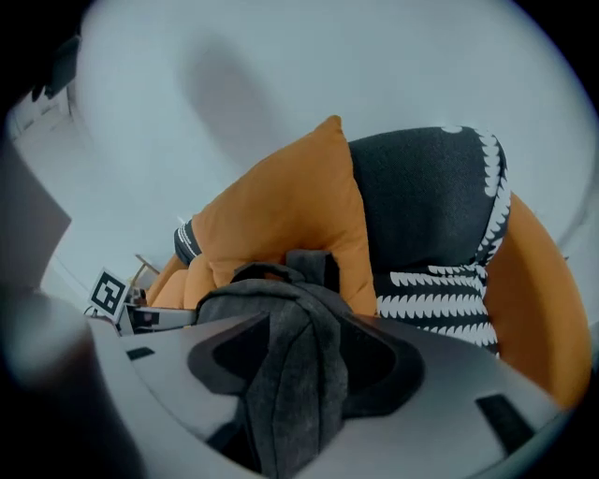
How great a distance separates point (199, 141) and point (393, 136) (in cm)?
49.1

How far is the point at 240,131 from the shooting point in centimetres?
27.7

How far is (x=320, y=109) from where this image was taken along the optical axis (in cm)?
20.9

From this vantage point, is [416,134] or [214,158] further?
[214,158]

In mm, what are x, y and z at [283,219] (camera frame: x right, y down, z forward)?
(-29, -33, 217)

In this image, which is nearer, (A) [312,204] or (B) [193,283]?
(A) [312,204]

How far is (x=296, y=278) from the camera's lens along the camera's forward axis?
0.612 ft

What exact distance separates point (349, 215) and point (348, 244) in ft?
0.15

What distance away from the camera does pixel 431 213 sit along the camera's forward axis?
7.71 inches

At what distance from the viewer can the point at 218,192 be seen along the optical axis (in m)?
0.45

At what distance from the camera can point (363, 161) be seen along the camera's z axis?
8.60 inches

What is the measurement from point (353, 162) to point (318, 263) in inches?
7.45

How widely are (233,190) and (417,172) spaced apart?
0.34 metres

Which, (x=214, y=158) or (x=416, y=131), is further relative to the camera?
(x=214, y=158)

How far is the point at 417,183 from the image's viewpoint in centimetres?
18.9

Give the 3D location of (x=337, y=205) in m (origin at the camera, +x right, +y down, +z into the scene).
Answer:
(0.050, -0.049, 0.189)

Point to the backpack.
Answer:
(272, 300)

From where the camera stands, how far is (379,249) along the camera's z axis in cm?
27.4
